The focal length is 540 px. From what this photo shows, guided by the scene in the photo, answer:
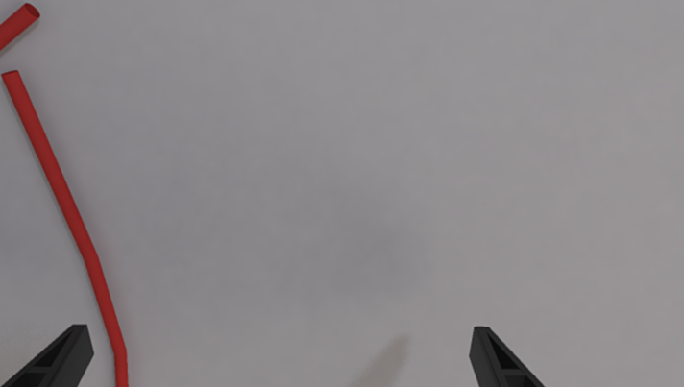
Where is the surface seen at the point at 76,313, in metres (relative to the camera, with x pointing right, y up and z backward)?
(-0.083, -0.037, -0.164)

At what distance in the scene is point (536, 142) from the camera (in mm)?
143

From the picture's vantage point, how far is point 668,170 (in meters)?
0.148

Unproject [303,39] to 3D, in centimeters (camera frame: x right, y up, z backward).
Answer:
(-0.9, 3.7, -12.7)

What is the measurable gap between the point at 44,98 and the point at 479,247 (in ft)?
0.407

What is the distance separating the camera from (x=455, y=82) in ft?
0.439

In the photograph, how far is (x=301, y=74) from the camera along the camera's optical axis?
13.1 centimetres

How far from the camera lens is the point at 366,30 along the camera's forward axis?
0.416 feet

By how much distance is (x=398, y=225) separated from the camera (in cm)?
15.3

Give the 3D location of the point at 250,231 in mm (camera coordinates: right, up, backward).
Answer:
(-26, -11, -152)

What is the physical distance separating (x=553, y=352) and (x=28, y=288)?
0.549 feet

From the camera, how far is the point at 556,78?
13.4 cm

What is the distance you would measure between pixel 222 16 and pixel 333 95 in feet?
0.107

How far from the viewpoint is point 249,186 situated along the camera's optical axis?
145mm

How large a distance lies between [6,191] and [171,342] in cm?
6.7

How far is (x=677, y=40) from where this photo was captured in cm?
13.1

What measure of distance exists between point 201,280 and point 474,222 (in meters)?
0.082
